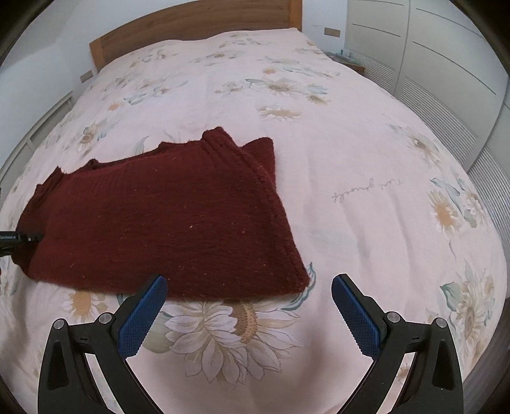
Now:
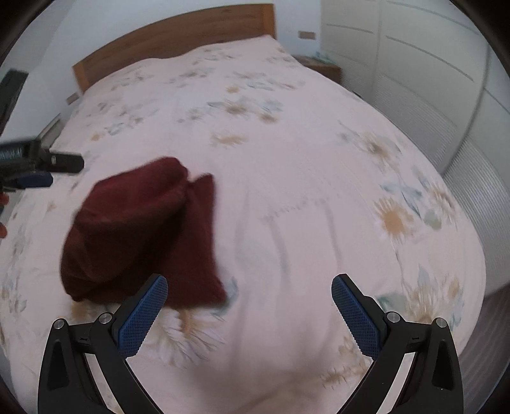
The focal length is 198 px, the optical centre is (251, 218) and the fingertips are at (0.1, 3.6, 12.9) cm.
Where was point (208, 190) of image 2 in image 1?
[270, 155]
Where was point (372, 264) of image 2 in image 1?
[435, 253]
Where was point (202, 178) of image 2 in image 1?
[261, 142]
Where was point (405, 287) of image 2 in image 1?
[459, 278]
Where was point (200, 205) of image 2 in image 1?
[264, 170]
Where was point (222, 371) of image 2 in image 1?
[295, 383]
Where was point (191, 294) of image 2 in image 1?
[256, 283]
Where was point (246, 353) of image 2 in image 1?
[326, 356]
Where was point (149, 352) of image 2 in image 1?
[186, 361]
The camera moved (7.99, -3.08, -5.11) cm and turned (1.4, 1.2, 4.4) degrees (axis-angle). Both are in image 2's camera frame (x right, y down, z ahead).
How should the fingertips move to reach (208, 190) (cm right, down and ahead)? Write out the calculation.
Same point in image 1: (270, 155)
Lens distortion: small
Corrected for the turn = (270, 155) rotated by (-1.4, -1.2, -4.4) degrees = (261, 159)
Shift in x = 261 − 208 = 53 px
Pixels from centre = 261 − 251 = 10 px
Depth = (focal length × move right − pixels from centre × move ahead) ÷ shift = (198 × 7.99 − 10 × (-5.11)) ÷ 53 = (1582.02 − (-51.1)) ÷ 53 = 1633.12 ÷ 53 = 30.8 cm
Right of the camera = (x − centre x) × depth ÷ focal length = (208 − 251) × 30.8 ÷ 198 = -6.7 cm
Down from the camera = (y − centre y) × depth ÷ focal length = (190 − 218) × 30.8 ÷ 198 = -4.4 cm
Offset = (right, down, depth) − fingertips = (-6.7, -4.4, 30.8) − (0.1, 3.6, 12.9) = (-6.8, -8.0, 17.9) cm
Would closing now pinch that exact spot? no
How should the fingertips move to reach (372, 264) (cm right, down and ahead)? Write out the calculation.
Same point in image 1: (435, 253)
Lens distortion: too large to triangulate
Estimated depth ≈ 23.3 cm
Right of the camera ≈ 16.9 cm
Down from the camera ≈ 6.5 cm
Offset = (right, down, depth) − fingertips = (16.9, 6.5, 23.3) − (0.1, 3.6, 12.9) = (16.8, 2.9, 10.4) cm
Would closing now pinch that exact spot? no
